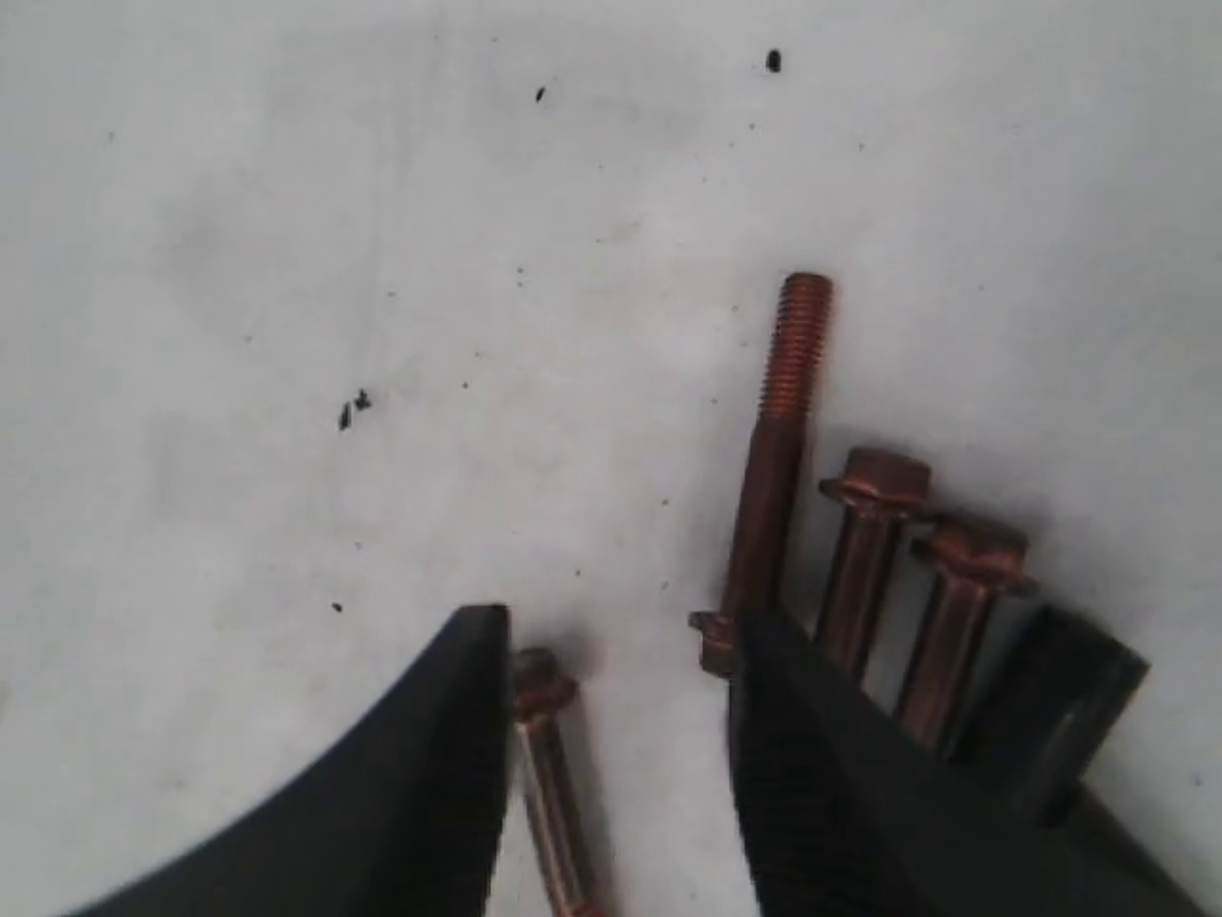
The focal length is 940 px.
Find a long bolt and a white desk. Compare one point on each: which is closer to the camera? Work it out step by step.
Long bolt: at (774, 461), depth: about 16.9 cm
White desk: at (289, 287), depth: about 20.8 cm
Comparison: 16.9 < 20.8
Closer to the camera: long bolt
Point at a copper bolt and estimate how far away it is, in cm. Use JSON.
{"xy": [545, 755], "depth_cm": 18.2}
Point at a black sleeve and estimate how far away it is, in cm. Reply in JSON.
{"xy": [1060, 698], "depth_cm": 15.2}
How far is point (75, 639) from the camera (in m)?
0.224
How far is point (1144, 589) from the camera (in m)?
0.163
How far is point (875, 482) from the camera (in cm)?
16.1
